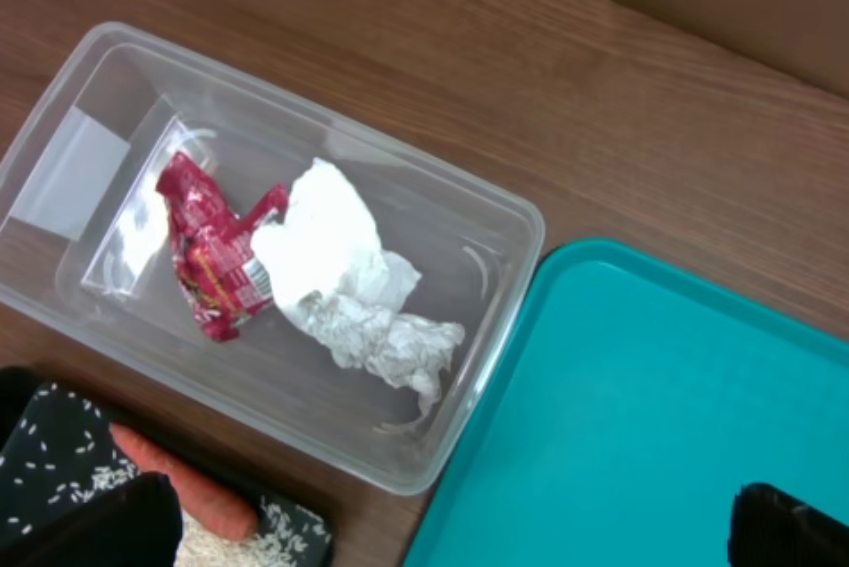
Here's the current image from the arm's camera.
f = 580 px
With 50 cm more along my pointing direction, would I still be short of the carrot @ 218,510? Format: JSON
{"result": false}
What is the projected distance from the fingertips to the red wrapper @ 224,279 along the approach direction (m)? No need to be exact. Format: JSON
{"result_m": 0.30}
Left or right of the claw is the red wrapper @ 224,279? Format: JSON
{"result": "left"}
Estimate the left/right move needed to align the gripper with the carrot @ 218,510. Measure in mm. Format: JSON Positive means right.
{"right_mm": -164}
